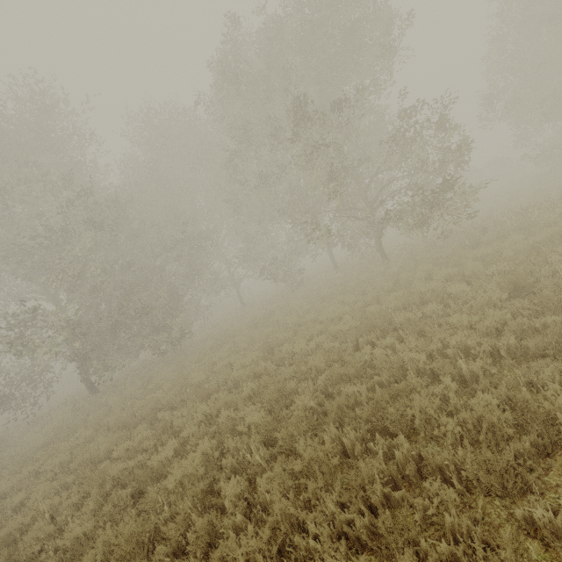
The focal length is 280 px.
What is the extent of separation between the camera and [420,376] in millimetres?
5410

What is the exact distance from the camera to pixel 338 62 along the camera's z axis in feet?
41.4

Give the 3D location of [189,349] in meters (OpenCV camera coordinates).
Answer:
(-5.70, 4.23, 17.45)

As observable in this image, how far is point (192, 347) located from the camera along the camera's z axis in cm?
1766

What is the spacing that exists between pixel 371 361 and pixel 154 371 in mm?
14191

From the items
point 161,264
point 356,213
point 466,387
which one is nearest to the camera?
point 466,387

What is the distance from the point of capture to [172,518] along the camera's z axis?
477 centimetres

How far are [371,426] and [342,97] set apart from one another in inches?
690

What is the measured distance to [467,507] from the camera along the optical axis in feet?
9.70

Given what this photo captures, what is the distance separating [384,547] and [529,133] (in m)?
29.0

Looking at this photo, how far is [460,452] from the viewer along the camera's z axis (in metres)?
3.30

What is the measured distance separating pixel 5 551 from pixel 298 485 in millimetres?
5685

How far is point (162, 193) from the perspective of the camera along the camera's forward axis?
20.7m

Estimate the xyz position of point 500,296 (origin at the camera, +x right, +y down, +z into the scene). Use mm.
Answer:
(5302, 370, 6773)

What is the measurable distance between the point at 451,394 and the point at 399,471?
4.66 feet

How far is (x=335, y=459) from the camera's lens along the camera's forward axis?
3846 mm

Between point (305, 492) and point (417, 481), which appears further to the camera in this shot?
point (305, 492)

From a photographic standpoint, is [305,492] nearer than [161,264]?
Yes

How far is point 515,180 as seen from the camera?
2514cm

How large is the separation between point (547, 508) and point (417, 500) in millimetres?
1145

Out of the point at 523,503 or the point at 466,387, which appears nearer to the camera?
the point at 523,503

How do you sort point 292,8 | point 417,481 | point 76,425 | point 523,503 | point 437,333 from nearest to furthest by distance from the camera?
point 523,503 < point 417,481 < point 437,333 < point 76,425 < point 292,8

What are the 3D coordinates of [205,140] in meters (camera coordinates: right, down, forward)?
(-5.49, -10.18, 20.30)
